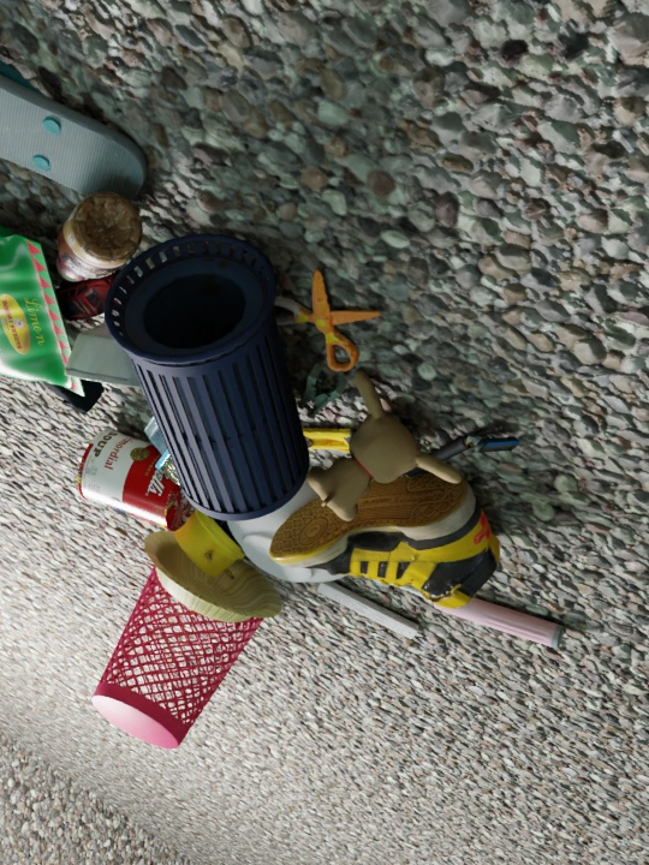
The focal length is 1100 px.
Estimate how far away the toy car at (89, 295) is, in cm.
105.5
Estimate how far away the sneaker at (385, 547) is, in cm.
111.0
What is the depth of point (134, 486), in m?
1.216
